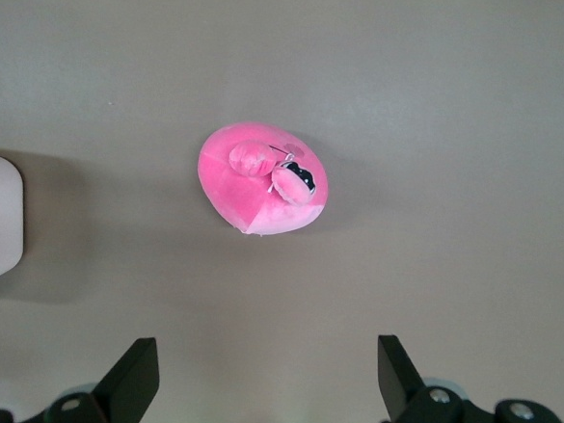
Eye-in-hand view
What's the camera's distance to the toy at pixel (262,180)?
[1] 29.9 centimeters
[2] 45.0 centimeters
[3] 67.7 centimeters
[2] 45.0 centimeters
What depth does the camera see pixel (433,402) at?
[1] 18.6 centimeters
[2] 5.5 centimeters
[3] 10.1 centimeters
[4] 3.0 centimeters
[3] 10.1 centimeters
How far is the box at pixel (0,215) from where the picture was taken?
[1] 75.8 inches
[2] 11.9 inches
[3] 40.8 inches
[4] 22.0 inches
[4] 22.0 inches
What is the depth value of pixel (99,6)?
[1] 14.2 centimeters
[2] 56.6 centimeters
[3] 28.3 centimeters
[2] 56.6 centimeters
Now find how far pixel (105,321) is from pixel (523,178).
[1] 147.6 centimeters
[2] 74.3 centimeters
[2] 74.3 centimeters
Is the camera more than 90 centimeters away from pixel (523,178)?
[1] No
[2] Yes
[1] No
